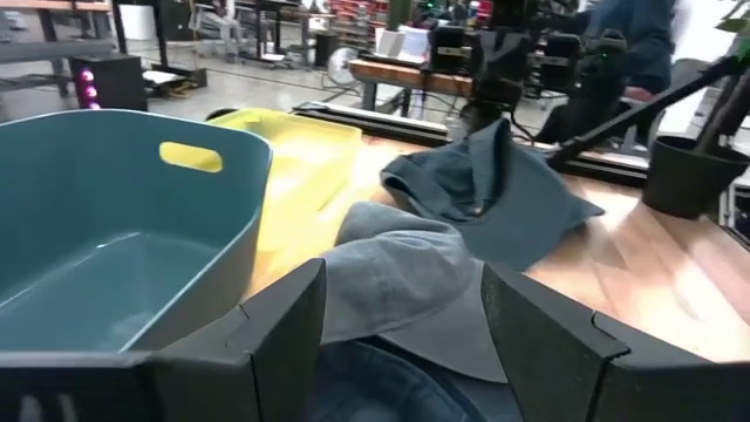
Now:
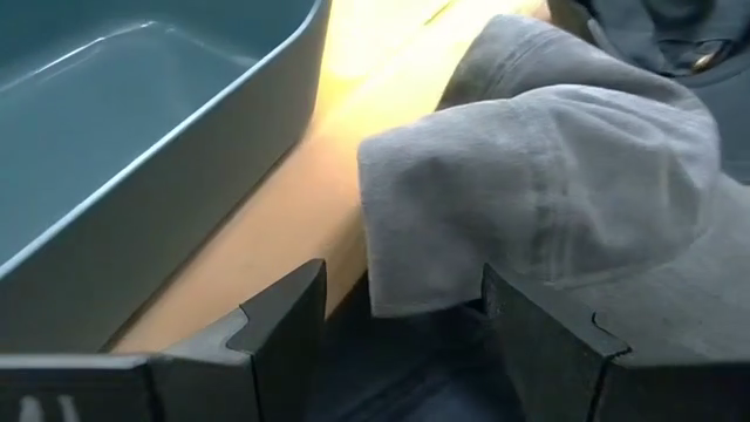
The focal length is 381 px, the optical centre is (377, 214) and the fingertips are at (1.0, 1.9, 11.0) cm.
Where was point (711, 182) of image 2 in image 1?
[461, 261]
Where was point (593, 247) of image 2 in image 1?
[412, 298]
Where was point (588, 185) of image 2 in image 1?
[401, 270]
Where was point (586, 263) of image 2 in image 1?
[412, 308]
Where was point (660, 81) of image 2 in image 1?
[438, 223]
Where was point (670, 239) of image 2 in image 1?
[449, 290]
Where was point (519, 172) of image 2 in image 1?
[366, 269]
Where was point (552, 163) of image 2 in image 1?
[380, 263]
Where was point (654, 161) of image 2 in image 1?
[428, 256]
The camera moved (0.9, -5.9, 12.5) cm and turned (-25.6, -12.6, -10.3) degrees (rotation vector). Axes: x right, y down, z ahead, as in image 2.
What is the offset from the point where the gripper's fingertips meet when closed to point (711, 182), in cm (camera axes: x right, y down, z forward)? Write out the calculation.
In image 1: (461, 261)
Lens distortion: small
Without the rotation = (461, 261) rotated by (25.6, 12.6, 10.3) degrees = (566, 108)
Shift in x = 566 - 711 = -145 px
Pixels from centre = 566 - 377 = 189 px
Depth = (focal length × move right - pixels from centre × move ahead) / shift = (381 × 0.9 - 189 × 12.5) / (-145) = (342.9 - 2362.5) / (-145) = -2019.6 / (-145) = 13.9 cm
Right of the camera ≈ 12.4 cm
Down from the camera ≈ -1.2 cm
Offset = (right, down, depth) - fingertips = (12.4, -1.2, 13.9) - (1.0, 1.9, 11.0) = (11.4, -3.1, 2.9) cm
Between the fingers? no
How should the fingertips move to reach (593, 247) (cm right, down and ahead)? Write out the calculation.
In image 1: (412, 298)
Lens distortion: small
Without the rotation = (412, 298) rotated by (25.6, 12.6, 10.3) degrees = (500, 138)
Shift in y = 138 - 247 = -109 px
Pixels from centre = 138 - 214 = -76 px
Depth = (focal length × move down - pixels from centre × move ahead) / shift = (381 × (-5.9) - (-76) × 12.5) / (-109) = (-2247.9 - (-950)) / (-109) = -1297.9 / (-109) = 11.9 cm
Right of the camera = (x - centre x) × depth / focal length = (593 - 377) × 11.9 / 381 = 6.7 cm
Down from the camera = (y - centre y) × depth / focal length = (247 - 214) × 11.9 / 381 = 1.0 cm
Offset = (right, down, depth) - fingertips = (6.7, 1.0, 11.9) - (1.0, 1.9, 11.0) = (5.7, -0.9, 0.9) cm
Between the fingers? no
